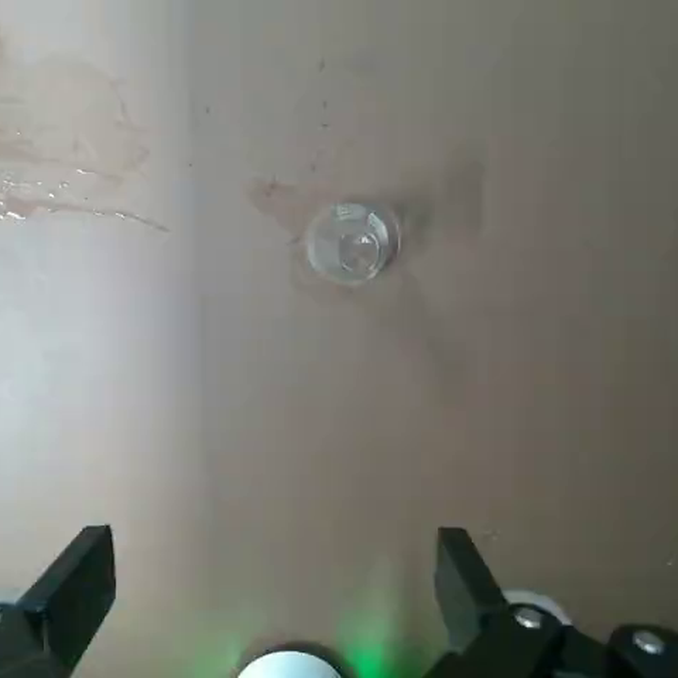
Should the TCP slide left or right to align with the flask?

Right, no doubt.

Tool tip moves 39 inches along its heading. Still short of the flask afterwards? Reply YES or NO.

NO

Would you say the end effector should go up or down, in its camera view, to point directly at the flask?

The gripper should go up.

